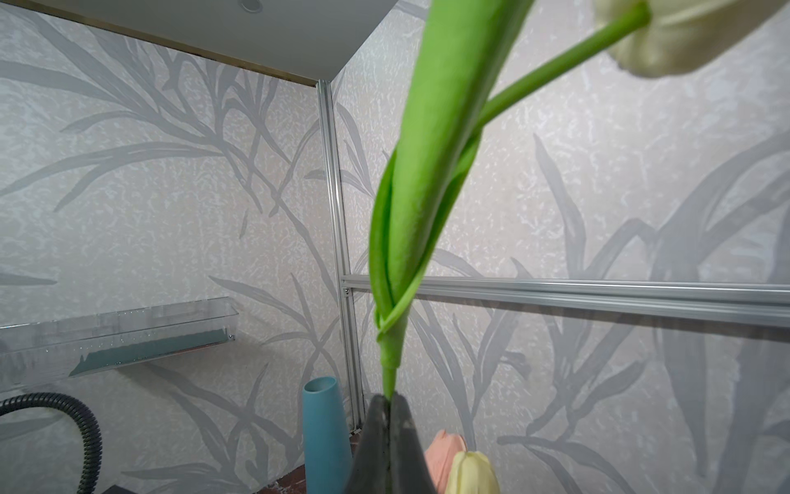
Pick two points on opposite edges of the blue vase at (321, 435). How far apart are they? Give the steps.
True size ≈ 8.8 cm
Opposite edges: (303, 437), (348, 434)
Size in pixels = √((348 − 303)² + (437 − 434)²) = 45 px
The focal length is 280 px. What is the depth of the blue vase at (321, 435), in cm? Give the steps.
Depth = focal length × true size / size in pixels = 280 × 8.8 / 45 = 54.8 cm
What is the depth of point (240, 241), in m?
0.69
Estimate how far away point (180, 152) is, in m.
0.63
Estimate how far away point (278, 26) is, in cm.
62.6
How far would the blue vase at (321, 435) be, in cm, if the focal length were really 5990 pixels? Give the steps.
Depth = focal length × true size / size in pixels = 5990 × 8.8 / 45 = 1171.4 cm
